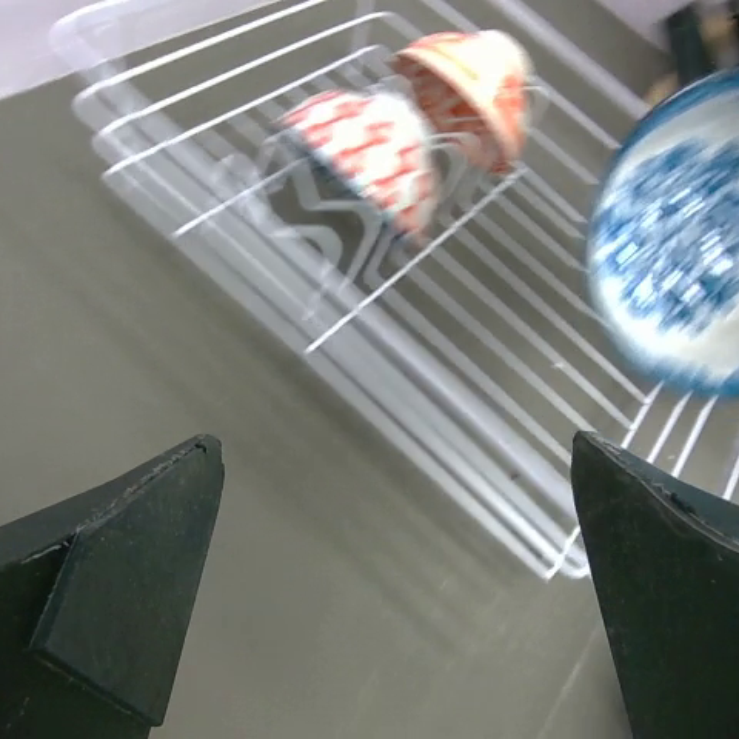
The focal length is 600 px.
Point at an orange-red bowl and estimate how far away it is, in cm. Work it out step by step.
Location: (488, 90)
Opposite edges: (441, 34), (521, 153)
Apparent size = sqrt((521 - 441)**2 + (153 - 34)**2) = 143 px
True size ~ 9.5 cm
Depth = focal length * true size / apparent size = 600 * 9.5 / 143 = 39.9 cm
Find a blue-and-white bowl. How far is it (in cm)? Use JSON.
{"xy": [728, 224], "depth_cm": 24.3}
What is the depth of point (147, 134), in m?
0.415
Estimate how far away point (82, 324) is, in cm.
34.4
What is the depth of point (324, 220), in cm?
42.8
